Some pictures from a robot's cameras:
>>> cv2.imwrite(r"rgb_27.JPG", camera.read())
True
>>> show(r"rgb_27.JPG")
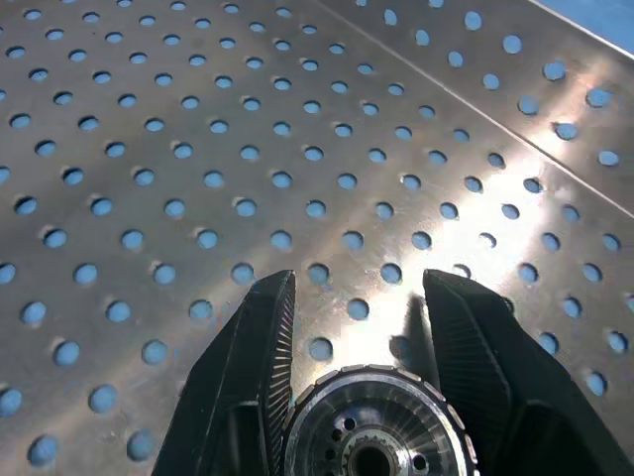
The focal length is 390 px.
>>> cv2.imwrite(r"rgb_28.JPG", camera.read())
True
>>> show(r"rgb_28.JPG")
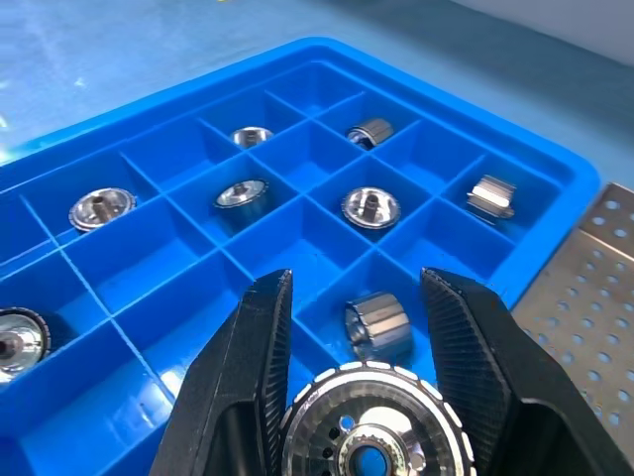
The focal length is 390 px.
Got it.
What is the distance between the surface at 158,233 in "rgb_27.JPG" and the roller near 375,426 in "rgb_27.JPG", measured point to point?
0.084 m

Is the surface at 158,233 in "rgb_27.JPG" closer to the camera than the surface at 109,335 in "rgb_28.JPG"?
yes

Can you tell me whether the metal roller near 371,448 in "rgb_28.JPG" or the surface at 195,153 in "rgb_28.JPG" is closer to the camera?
the metal roller near 371,448 in "rgb_28.JPG"

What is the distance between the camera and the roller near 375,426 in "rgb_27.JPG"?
0.076 m

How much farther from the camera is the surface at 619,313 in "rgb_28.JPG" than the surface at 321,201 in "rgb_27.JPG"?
0.095 m

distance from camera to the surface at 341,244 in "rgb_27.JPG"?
0.123 m

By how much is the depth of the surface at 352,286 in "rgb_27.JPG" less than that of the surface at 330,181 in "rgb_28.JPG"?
0.110 m

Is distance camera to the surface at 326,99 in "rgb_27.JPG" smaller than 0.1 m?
no

